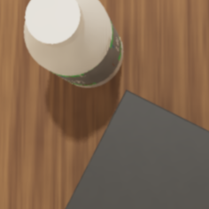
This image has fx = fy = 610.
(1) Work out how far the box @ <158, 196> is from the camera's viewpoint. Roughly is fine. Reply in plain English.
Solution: About 344mm.
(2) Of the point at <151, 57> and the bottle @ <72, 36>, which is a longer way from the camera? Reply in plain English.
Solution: the point at <151, 57>
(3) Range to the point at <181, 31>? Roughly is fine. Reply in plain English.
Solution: The point at <181, 31> sits about 448mm away.
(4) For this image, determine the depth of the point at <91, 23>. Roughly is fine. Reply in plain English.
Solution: Around 345mm.
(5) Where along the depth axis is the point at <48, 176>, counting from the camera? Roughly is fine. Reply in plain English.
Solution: It's roughly 453mm from the lens.
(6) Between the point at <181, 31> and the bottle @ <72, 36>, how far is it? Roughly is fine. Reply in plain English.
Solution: They're about 143mm apart.
